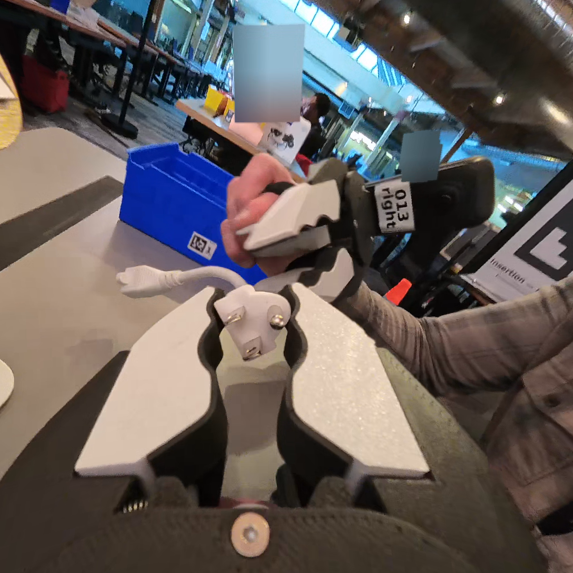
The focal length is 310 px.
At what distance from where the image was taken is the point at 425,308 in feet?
9.076

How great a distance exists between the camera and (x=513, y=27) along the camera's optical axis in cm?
380.8

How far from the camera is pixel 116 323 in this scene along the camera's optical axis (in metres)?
0.308

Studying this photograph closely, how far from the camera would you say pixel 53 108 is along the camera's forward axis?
2645 millimetres

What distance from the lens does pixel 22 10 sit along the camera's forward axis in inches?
77.26

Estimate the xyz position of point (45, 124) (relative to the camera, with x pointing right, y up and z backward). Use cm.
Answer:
(-192.8, 128.0, -245.3)

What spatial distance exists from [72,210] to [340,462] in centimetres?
50.1

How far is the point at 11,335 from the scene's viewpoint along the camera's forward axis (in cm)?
23.5

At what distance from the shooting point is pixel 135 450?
59 mm

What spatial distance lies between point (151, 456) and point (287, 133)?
208.4cm

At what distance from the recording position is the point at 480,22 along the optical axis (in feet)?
12.452

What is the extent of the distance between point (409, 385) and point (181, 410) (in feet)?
0.186

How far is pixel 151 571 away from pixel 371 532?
0.033 m

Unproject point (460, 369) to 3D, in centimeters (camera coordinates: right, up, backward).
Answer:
(23.1, -11.5, -44.3)

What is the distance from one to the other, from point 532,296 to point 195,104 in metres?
1.874

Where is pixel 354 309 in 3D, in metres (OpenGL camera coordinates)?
(0.082, -0.032, -0.401)

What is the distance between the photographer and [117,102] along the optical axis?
4214 millimetres
